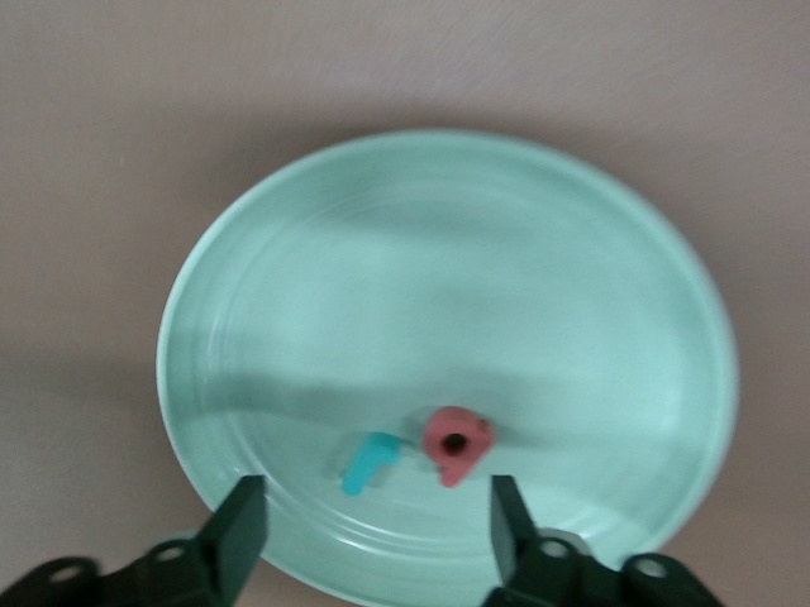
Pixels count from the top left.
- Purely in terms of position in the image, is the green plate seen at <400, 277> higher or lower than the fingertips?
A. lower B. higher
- B.
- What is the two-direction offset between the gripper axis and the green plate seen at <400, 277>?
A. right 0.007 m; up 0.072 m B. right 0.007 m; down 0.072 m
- A.
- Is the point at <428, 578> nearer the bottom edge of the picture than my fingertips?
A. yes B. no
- A.
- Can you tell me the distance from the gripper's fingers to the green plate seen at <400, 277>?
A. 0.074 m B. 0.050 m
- A.
